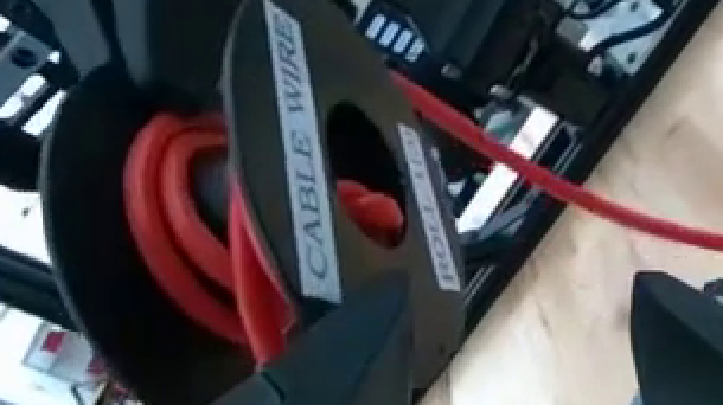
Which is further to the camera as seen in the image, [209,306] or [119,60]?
[119,60]

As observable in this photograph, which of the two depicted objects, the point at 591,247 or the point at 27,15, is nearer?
the point at 27,15

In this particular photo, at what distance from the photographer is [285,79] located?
4.78 inches

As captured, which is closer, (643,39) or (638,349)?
(638,349)

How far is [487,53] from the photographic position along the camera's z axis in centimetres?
52.6

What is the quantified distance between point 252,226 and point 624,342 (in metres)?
0.397

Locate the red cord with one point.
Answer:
(188, 230)

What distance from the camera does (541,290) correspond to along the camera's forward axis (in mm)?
574

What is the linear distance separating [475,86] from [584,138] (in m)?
0.104

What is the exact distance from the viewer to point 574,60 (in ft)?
1.830

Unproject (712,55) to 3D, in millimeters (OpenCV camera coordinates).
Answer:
(240, -101, 495)

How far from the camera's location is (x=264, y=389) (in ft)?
0.232

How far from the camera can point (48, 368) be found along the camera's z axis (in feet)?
13.386

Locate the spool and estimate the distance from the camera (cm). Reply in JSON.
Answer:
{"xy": [273, 195], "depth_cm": 10.4}

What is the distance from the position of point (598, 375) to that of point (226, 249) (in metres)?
0.392

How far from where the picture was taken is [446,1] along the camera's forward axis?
53.4 cm

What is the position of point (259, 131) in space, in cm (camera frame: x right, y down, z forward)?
(-1.4, -1.0, 10.8)

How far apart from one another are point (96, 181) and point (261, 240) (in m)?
0.033

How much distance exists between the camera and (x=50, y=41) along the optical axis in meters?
0.202
